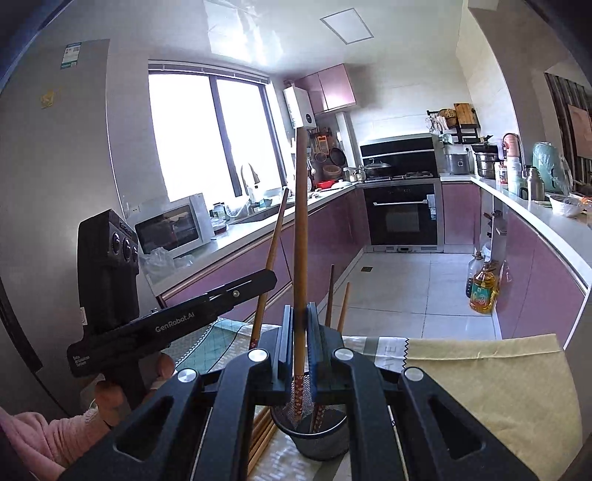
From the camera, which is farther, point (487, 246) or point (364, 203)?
point (364, 203)

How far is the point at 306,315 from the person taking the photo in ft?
0.384

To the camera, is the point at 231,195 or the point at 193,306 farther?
the point at 231,195

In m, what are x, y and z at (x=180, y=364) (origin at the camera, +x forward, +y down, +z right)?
(0.410, 0.237, -0.259)

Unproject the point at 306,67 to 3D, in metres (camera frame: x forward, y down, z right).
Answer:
(1.936, -2.172, 0.099)

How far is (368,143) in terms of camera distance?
94.52 inches

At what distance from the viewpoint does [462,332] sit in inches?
43.08

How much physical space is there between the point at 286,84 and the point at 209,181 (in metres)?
1.652

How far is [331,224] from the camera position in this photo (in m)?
1.855

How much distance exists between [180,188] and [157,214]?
2.218 ft

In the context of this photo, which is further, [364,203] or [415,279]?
[364,203]

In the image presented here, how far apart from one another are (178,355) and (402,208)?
226.8 cm

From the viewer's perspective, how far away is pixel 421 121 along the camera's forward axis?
2.011m

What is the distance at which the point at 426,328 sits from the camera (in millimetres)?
1251

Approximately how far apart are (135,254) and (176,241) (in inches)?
33.18

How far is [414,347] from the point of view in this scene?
0.320 metres

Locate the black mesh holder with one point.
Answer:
(310,433)

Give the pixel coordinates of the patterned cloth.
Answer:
[492, 377]

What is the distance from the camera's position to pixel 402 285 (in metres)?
1.769
